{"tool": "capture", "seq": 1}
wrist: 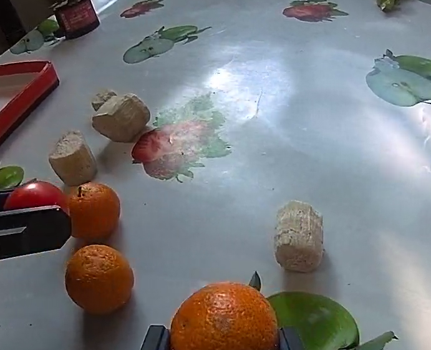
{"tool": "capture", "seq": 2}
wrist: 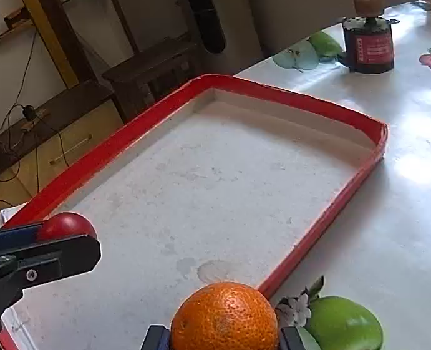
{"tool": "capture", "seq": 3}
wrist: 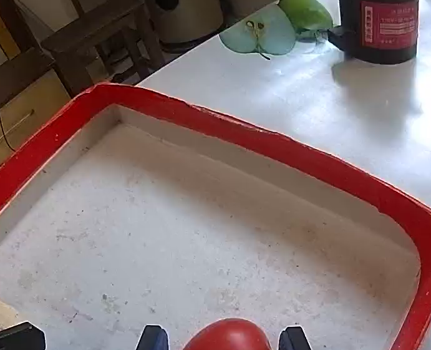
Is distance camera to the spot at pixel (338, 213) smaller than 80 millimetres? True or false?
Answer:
false
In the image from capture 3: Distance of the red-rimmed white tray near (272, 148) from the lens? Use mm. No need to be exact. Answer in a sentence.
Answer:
The red-rimmed white tray near (272, 148) has a depth from the camera of 171 millimetres.
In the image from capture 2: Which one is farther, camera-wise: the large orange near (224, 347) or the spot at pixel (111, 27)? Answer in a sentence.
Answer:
When the large orange near (224, 347) and the spot at pixel (111, 27) are compared by camera distance, the farther is the spot at pixel (111, 27).
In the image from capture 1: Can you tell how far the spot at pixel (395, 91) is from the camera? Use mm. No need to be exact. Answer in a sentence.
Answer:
Along the camera's viewing axis, the spot at pixel (395, 91) is 272 millimetres out.
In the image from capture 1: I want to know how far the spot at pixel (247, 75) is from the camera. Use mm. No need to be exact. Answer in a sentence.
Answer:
The camera sees the spot at pixel (247, 75) at a depth of 324 millimetres.
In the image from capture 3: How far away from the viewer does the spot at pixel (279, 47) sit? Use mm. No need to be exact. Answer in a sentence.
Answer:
The distance between the lens and the spot at pixel (279, 47) is 274 millimetres.
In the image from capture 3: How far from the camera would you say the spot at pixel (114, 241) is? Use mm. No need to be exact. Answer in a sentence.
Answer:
The depth of the spot at pixel (114, 241) is 179 millimetres.
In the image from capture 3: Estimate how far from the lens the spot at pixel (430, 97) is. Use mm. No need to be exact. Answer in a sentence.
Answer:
Relative to the camera, the spot at pixel (430, 97) sits at a depth of 215 millimetres.
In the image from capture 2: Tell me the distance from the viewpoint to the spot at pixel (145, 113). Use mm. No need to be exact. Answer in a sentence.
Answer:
Measured from the camera, the spot at pixel (145, 113) is 364 millimetres away.
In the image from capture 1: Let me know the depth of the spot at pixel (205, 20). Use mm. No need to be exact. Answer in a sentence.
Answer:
The spot at pixel (205, 20) lies at roughly 445 millimetres from the camera.
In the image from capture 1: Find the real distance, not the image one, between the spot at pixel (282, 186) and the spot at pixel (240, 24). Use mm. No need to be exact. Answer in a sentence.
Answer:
A straight line from the spot at pixel (282, 186) to the spot at pixel (240, 24) would be 263 millimetres long.
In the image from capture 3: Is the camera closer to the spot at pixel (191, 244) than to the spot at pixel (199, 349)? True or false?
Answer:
false
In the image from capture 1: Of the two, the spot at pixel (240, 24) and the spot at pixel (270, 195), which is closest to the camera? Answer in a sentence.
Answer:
Comparing how far the spot at pixel (240, 24) and the spot at pixel (270, 195) are from the camera, the nearer is the spot at pixel (270, 195).
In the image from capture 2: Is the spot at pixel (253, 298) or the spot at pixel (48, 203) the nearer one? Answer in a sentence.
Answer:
Comparing the spot at pixel (253, 298) and the spot at pixel (48, 203), the smaller distance from the camera belongs to the spot at pixel (253, 298).
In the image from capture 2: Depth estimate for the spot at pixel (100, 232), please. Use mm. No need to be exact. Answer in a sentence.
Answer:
The distance between the lens and the spot at pixel (100, 232) is 296 millimetres.
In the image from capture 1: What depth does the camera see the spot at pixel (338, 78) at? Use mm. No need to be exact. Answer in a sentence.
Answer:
The spot at pixel (338, 78) is at a depth of 297 millimetres.
